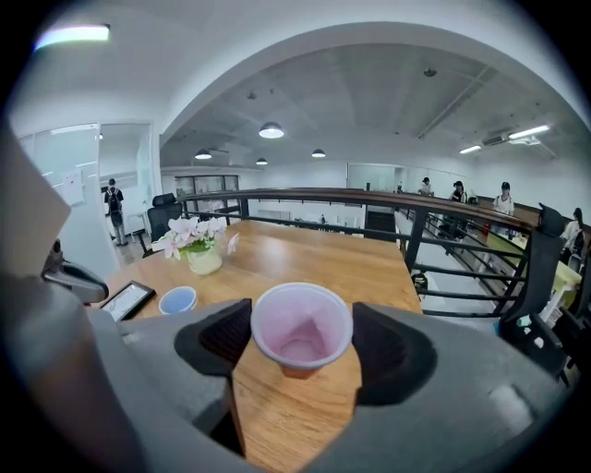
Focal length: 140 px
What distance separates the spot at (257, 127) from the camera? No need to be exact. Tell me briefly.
The depth is 4.0 m.
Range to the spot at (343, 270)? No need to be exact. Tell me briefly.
I'd say 0.4 m.
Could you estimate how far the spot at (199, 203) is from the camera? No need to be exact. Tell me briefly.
Close to 4.7 m.
